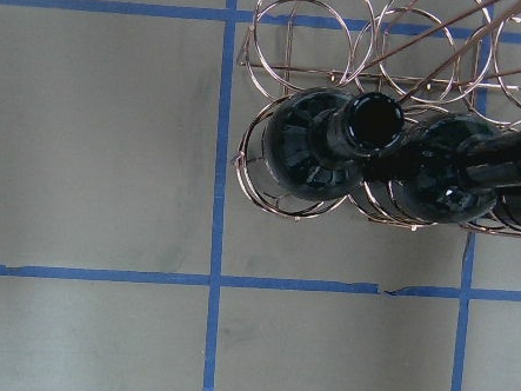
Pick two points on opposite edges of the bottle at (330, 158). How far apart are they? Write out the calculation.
Real span ~ 7.0 cm
Edge pixels: (326, 199), (337, 90)
Apparent span = sqrt((337 - 326)**2 + (199 - 90)**2) = 110 px
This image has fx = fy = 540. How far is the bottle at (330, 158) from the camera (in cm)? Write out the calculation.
Distance from the camera = focal length * real span / apparent span = 540 * 7.0 / 110 = 34.4 cm
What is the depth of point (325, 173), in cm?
32.7
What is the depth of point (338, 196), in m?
0.347
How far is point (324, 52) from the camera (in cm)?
49.3
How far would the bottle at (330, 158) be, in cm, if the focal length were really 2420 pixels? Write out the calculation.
Distance from the camera = focal length * real span / apparent span = 2420 * 7.0 / 110 = 154.0 cm
